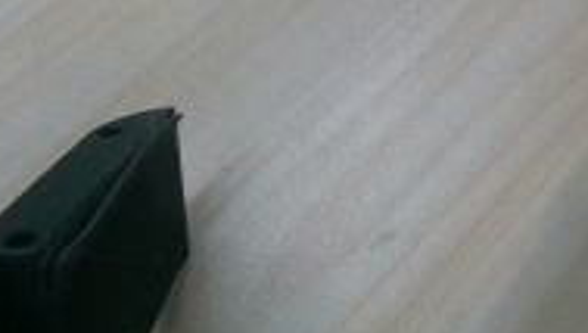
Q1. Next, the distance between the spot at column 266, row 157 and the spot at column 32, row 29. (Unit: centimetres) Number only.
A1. 5.1

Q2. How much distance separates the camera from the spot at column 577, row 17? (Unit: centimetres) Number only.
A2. 12.2

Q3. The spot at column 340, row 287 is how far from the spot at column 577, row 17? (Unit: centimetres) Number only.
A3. 6.9

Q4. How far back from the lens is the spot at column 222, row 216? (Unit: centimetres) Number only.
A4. 11.0

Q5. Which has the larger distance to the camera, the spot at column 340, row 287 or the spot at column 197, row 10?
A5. spot at column 197, row 10

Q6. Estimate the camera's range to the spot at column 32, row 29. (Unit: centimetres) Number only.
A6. 12.7

